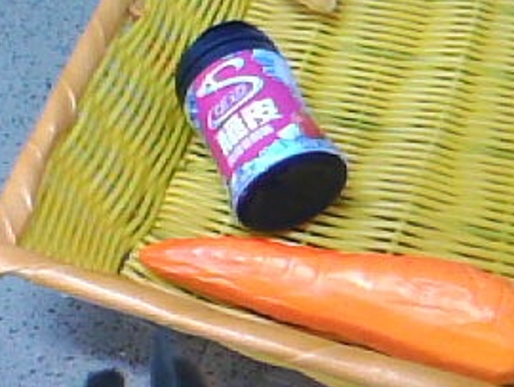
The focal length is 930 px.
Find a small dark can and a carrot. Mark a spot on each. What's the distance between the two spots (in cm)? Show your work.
Small dark can: pixel (280, 166), depth ≈ 34.8 cm
Carrot: pixel (429, 309), depth ≈ 31.9 cm
Gap across the image ≈ 6.7 cm
Depth gap = 34.8 − 31.9 = 2.9 cm
Total distance = √(gap across the image² + depth gap²) = √(6.7² + 2.9²) = 7.3 cm
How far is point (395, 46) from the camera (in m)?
0.452
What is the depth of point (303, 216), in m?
0.374
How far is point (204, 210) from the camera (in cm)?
38.9
